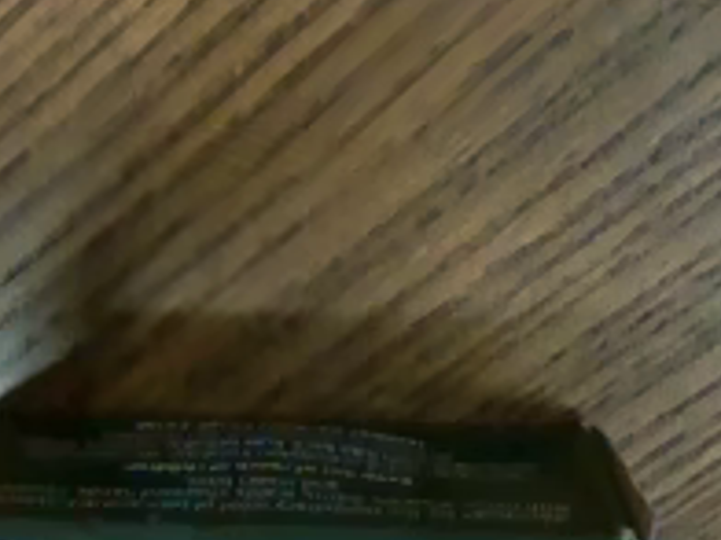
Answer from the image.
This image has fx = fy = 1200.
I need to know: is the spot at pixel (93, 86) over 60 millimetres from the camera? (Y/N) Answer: Y
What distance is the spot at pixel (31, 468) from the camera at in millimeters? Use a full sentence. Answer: The photo places the spot at pixel (31, 468) at a depth of 112 millimetres.
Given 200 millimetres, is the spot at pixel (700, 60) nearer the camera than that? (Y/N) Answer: Y
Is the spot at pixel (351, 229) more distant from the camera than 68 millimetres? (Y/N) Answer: Y
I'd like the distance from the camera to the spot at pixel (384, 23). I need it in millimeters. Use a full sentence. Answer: The spot at pixel (384, 23) sits 118 millimetres from the camera.
